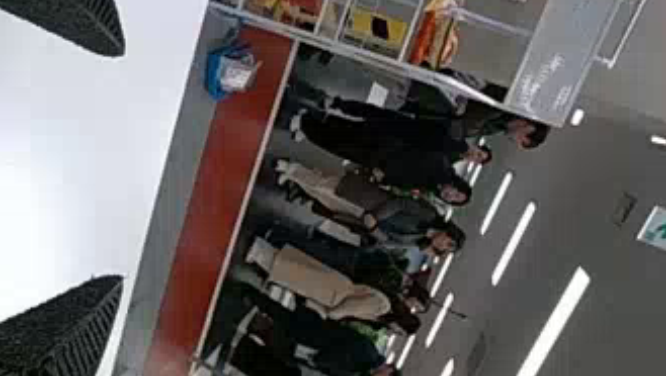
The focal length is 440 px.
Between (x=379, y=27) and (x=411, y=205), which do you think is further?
(x=411, y=205)

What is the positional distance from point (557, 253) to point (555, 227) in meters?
0.432

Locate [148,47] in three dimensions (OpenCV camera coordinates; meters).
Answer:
(-0.183, -0.140, 0.415)

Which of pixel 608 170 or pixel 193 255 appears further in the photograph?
pixel 608 170

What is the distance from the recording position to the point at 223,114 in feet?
8.180

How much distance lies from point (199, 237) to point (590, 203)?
372.9cm

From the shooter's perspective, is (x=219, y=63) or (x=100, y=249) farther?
(x=219, y=63)

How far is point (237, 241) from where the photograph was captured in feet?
11.828

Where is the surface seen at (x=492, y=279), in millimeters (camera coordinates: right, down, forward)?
(2294, 1326, 6597)

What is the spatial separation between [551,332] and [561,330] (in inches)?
6.25

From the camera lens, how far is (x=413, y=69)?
50.16 inches

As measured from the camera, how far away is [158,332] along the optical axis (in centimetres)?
285.3

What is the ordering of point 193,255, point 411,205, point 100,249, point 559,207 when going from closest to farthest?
point 100,249
point 193,255
point 411,205
point 559,207

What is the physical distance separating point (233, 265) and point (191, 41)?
3425 mm

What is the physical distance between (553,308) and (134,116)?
179.50 inches

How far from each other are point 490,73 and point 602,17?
583mm

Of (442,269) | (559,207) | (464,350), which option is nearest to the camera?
(559,207)

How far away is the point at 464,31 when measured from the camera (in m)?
1.955

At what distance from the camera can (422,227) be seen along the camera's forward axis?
3293 mm

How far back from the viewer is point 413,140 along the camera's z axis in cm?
316.4

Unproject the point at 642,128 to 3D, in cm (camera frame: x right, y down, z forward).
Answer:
(155.5, -30.4, 231.0)

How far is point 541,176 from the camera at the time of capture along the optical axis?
20.644 ft

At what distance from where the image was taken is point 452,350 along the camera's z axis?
7.038 metres
